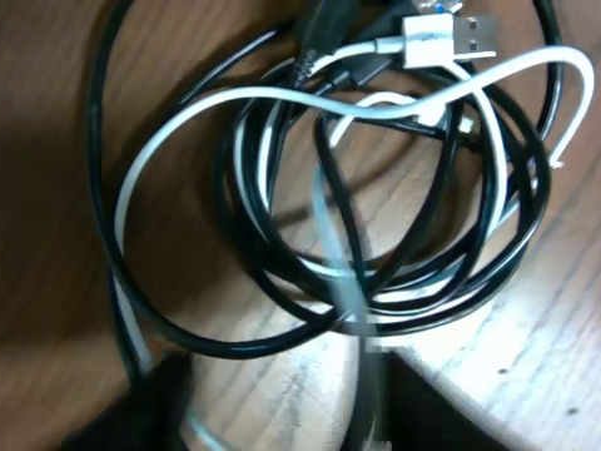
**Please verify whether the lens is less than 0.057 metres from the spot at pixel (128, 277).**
No.

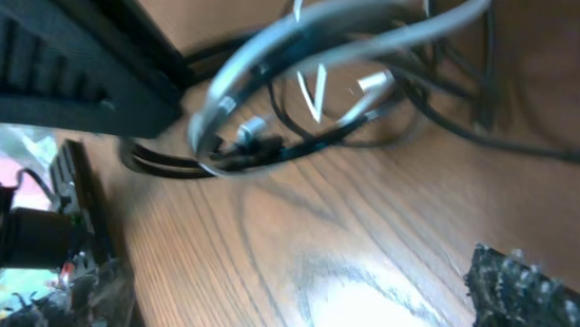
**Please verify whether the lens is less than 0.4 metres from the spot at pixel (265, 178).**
Yes.

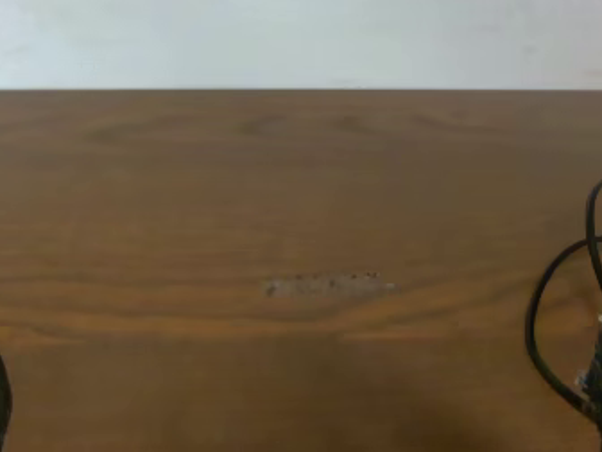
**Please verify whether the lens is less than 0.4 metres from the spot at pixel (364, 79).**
No.

